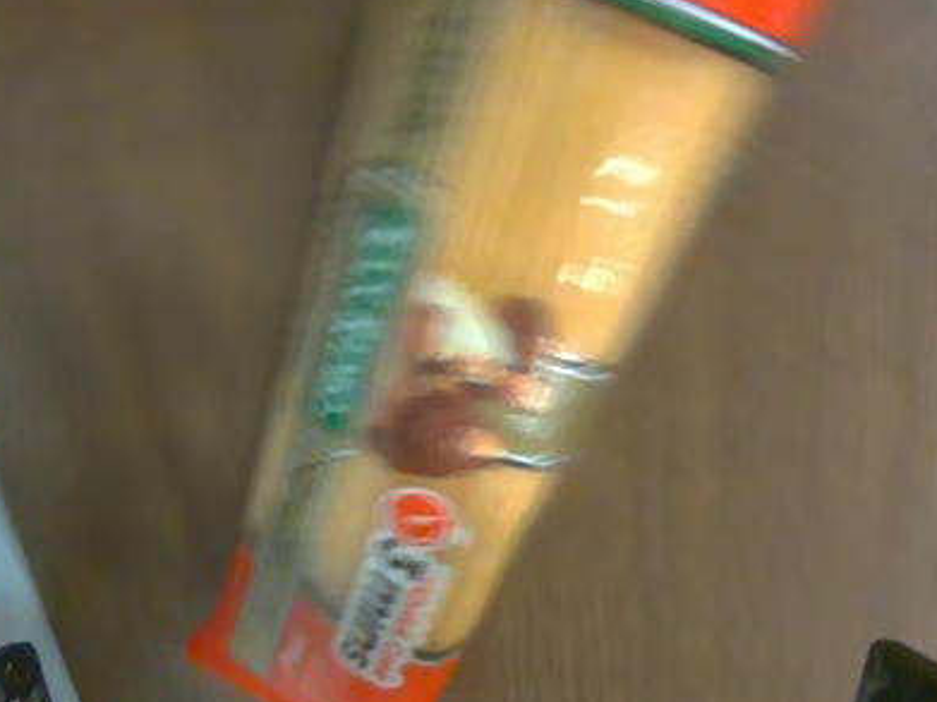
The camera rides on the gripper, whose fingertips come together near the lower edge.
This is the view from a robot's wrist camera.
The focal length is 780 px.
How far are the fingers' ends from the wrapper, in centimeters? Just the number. 11.8
